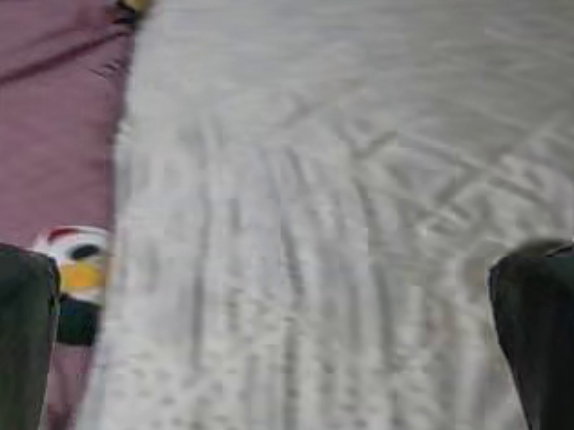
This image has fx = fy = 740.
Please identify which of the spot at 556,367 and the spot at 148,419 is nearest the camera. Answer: The spot at 556,367.
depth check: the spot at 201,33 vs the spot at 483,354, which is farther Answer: The spot at 201,33.
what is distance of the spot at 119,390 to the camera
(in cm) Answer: 49.9 cm.
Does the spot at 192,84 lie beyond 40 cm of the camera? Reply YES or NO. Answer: YES.
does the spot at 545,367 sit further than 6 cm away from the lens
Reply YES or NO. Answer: YES.
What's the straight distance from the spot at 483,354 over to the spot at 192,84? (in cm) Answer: 45.5 cm.
